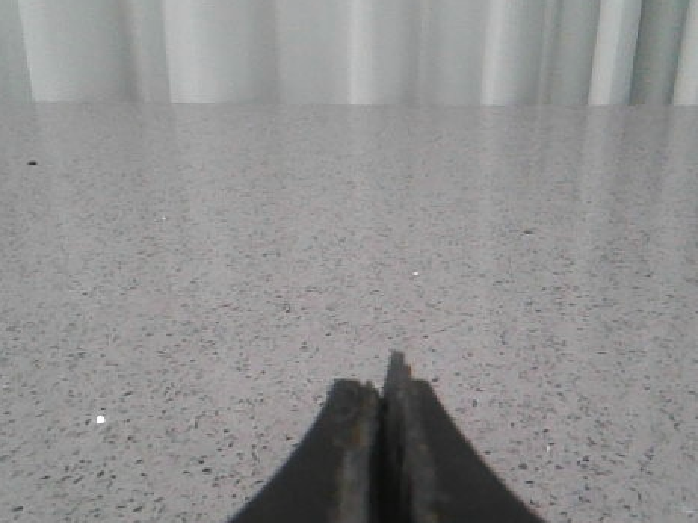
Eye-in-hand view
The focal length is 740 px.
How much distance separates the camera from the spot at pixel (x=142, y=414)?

26.1 cm

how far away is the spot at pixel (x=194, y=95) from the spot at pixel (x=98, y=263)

38.1 cm

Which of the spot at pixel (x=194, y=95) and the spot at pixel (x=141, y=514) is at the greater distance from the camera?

the spot at pixel (x=194, y=95)

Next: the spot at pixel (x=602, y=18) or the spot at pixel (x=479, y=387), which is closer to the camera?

the spot at pixel (x=479, y=387)

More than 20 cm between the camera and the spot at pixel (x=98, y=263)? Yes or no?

yes

